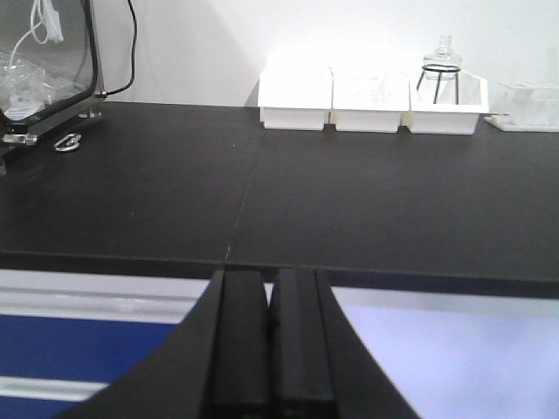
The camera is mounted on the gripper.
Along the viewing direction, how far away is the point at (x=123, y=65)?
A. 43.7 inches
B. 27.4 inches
A

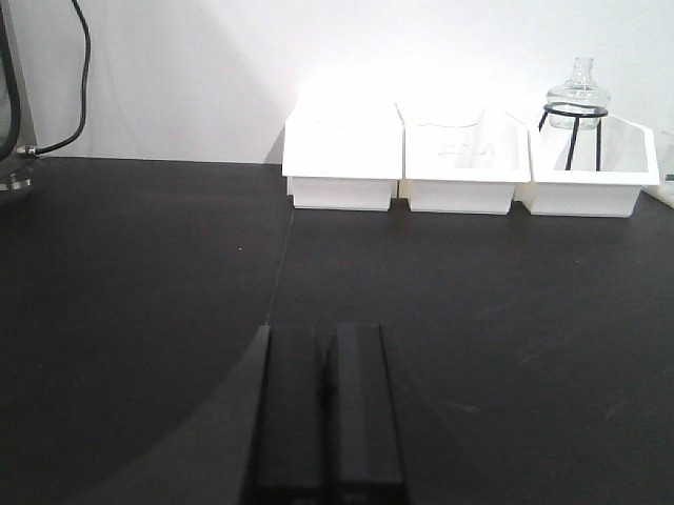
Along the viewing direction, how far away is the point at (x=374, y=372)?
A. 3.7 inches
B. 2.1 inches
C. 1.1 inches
A

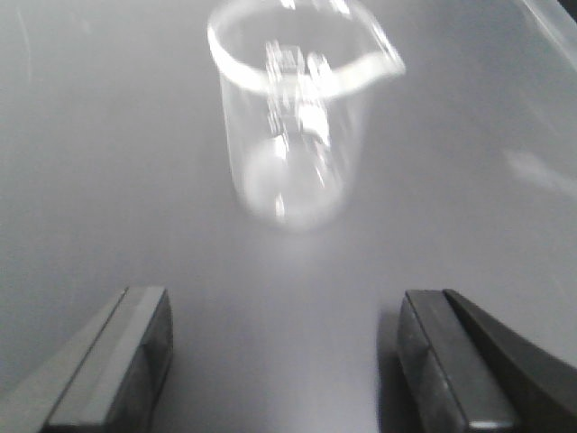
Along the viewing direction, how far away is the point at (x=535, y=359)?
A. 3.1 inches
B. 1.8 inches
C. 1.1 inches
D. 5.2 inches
A

